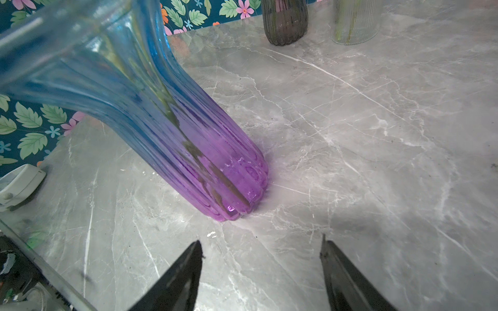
The left/right displacement of the dark vase at (285, 24) relative to the tool tip is 0.058 m right.
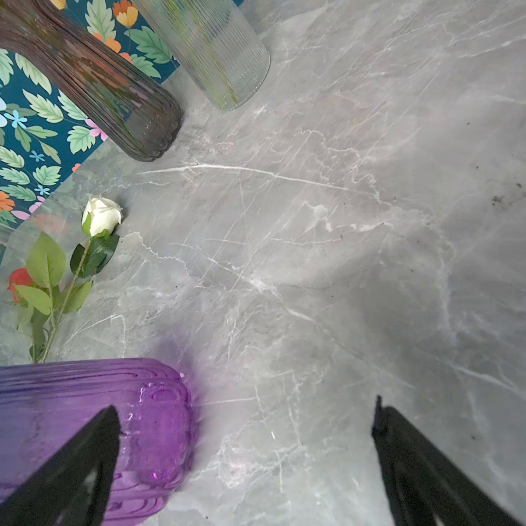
The left/right displacement of the white rose at (102, 215) relative to the tool tip is 0.191 m left.
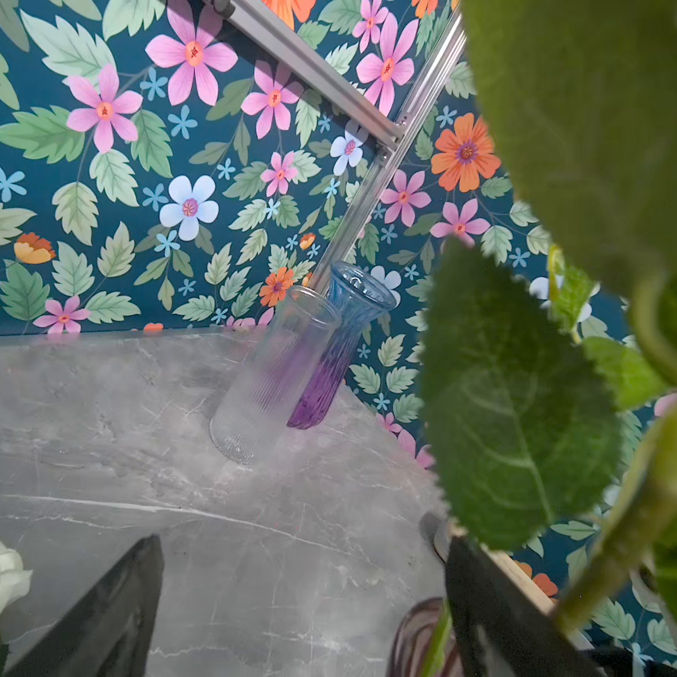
The left/right displacement of the smoky vase at (412, 636) relative to the tool tip is 0.044 m right.
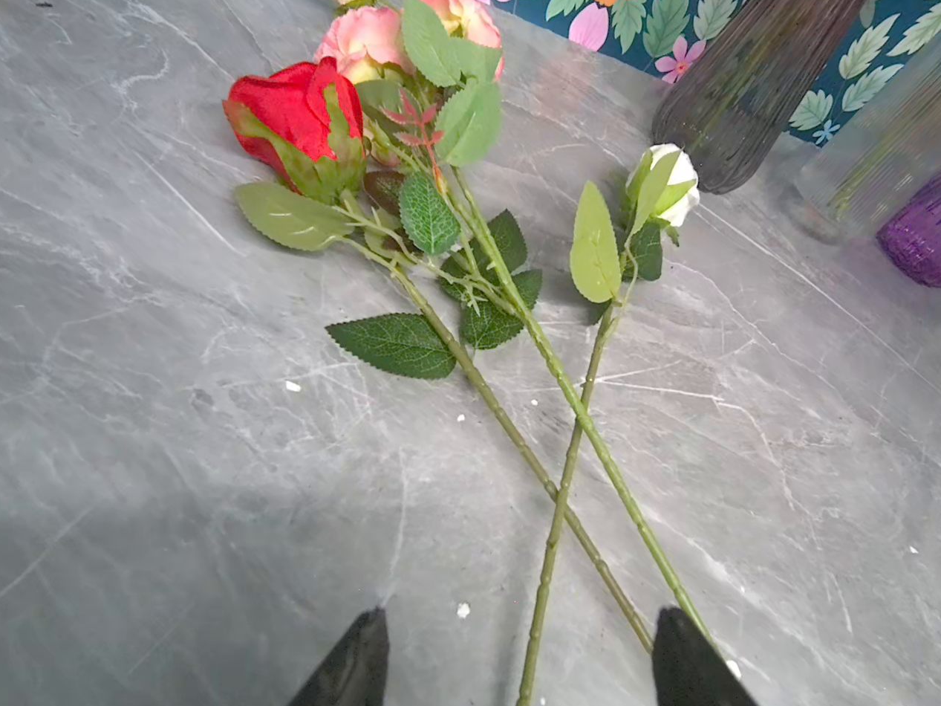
The left/right displacement of the pink spray at (366, 42) relative to the tool tip is 0.078 m left.
